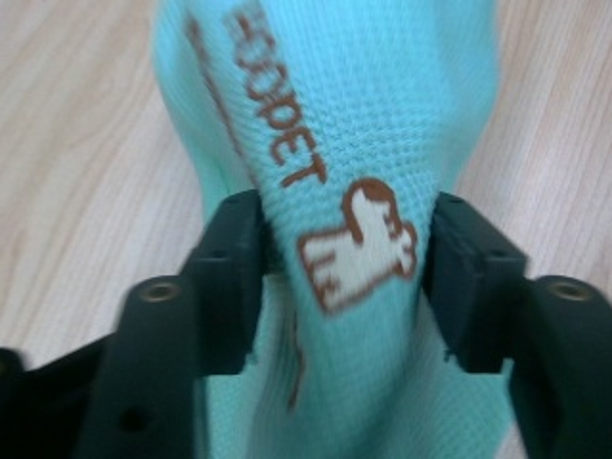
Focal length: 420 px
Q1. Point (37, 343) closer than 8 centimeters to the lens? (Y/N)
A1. N

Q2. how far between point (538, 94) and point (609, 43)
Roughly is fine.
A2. 4 centimeters

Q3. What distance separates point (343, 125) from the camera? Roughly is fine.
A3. 9 centimeters

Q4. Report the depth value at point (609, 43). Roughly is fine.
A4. 19 centimeters

